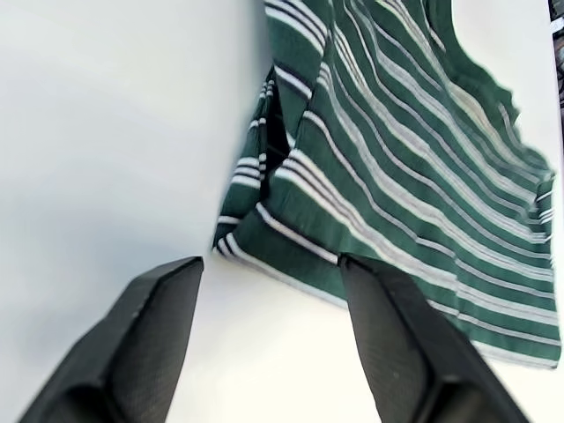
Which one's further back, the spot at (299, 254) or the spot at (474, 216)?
The spot at (474, 216).
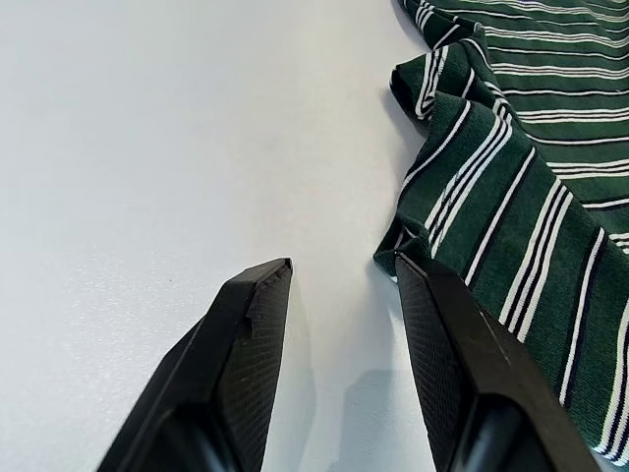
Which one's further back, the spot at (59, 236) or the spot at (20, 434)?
The spot at (59, 236).
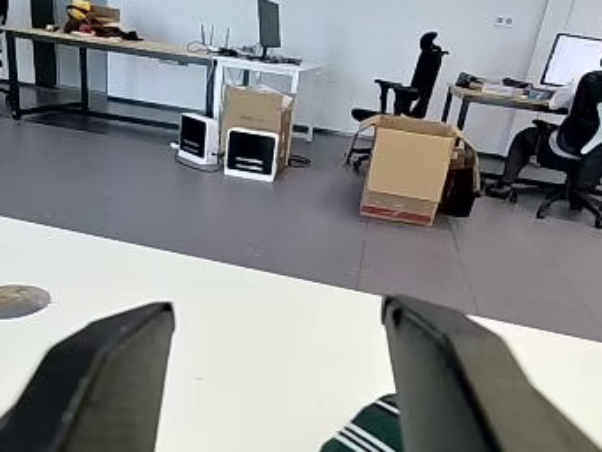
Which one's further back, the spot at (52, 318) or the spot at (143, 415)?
The spot at (52, 318).
